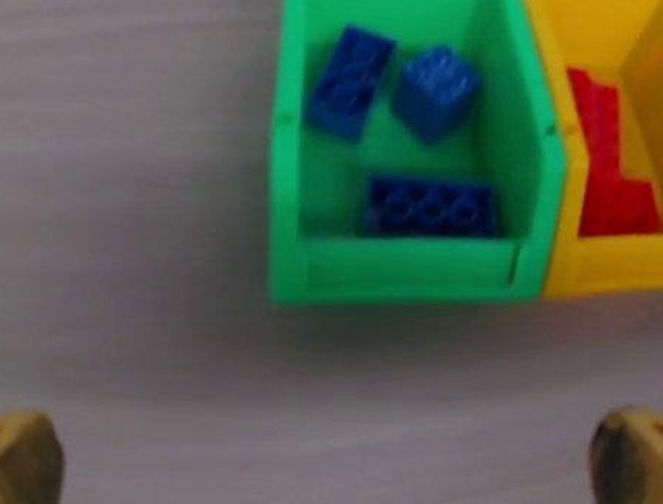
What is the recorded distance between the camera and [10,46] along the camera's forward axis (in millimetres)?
330

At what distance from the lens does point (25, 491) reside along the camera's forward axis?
0.083 meters

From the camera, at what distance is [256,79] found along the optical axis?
1.104 feet

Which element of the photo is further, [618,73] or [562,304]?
[618,73]

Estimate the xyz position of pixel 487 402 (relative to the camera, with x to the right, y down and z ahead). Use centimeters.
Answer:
(7.3, 7.2, 27.5)

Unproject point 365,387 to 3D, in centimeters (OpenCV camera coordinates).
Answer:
(1.6, 6.2, 27.3)

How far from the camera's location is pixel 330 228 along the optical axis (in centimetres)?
30.0

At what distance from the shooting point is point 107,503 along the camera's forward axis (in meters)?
0.237

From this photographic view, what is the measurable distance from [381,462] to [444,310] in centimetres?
8.0

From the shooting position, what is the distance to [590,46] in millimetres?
348

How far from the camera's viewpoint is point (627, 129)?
1.147 ft

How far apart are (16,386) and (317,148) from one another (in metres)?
0.196

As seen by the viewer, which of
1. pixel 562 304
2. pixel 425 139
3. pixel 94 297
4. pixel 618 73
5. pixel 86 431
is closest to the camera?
pixel 86 431

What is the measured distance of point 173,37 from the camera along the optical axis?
1.124 ft

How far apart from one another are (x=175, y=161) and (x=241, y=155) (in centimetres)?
3.5

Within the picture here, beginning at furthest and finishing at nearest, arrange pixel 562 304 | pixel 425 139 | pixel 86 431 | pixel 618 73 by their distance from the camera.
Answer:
1. pixel 618 73
2. pixel 425 139
3. pixel 562 304
4. pixel 86 431

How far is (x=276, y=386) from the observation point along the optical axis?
10.57 inches

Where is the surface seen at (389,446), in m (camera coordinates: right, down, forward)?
(0.026, 0.088, 0.262)

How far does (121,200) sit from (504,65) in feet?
0.667

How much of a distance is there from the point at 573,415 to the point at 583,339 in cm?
4.1

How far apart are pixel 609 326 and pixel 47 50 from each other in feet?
1.190

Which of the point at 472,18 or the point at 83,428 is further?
the point at 472,18

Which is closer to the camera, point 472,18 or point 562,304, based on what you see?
point 562,304
